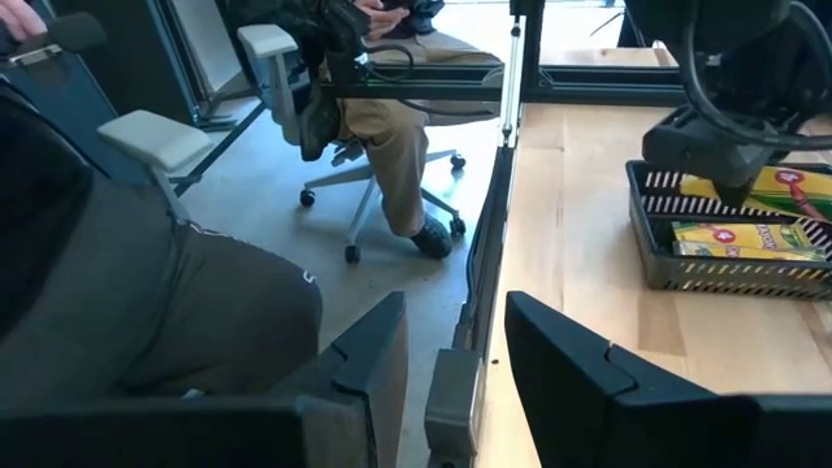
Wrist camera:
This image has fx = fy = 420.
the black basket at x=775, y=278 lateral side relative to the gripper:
right
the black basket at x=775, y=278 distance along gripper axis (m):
0.165
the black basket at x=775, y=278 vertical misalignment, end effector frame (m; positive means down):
0.076
